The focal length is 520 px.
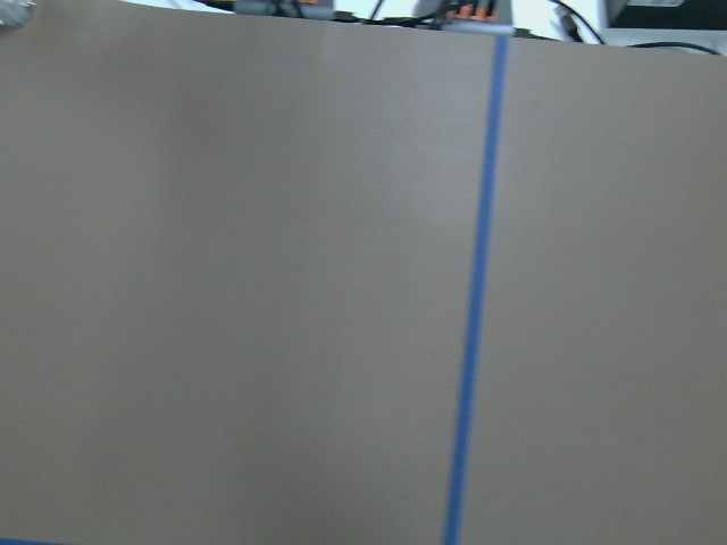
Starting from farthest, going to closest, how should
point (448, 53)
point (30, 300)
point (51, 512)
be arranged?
point (448, 53) → point (30, 300) → point (51, 512)

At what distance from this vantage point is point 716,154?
15.87 inches

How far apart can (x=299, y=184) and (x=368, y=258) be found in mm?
75

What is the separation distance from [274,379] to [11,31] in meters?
0.341

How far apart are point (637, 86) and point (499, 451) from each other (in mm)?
301

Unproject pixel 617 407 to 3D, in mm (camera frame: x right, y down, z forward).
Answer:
(176, 95, 363)

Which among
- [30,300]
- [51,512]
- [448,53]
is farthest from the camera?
[448,53]

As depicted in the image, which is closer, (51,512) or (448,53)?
(51,512)

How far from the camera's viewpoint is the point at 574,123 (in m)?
0.404

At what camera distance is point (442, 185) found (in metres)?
0.391

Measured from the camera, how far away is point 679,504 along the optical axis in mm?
355

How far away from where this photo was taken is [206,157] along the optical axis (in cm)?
38.9

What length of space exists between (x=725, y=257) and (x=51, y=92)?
51.9 cm

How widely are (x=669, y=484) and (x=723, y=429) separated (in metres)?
0.055

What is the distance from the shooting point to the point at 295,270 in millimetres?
375

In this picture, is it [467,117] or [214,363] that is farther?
[467,117]

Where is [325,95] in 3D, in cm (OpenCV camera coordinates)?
(-2.9, -13.4, 40.1)

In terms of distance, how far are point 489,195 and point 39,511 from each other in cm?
37.4

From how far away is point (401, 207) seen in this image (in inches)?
15.23

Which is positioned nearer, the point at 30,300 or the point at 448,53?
the point at 30,300

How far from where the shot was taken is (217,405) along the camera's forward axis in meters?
0.352

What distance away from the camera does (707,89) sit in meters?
0.414

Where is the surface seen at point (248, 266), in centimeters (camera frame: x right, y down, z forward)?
(-8.2, -0.3, 37.4)
